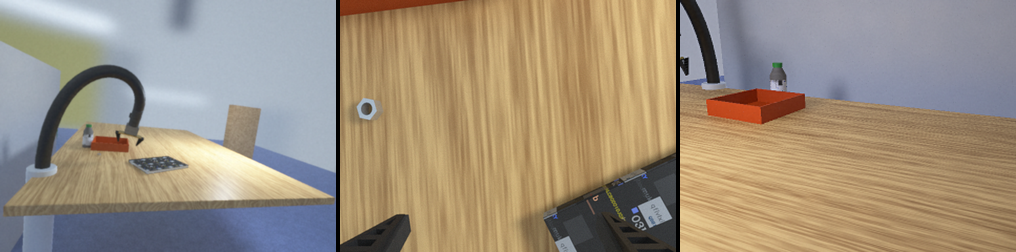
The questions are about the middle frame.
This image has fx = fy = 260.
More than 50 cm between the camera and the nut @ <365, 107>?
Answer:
no
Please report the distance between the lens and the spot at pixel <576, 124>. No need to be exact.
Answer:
19 cm
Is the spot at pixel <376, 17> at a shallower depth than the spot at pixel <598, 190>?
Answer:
no
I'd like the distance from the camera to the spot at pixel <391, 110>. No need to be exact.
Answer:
21 cm
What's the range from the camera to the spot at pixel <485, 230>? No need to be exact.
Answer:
20 cm
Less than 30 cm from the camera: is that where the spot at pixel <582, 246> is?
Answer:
yes
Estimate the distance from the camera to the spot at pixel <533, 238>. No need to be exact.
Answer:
19 cm
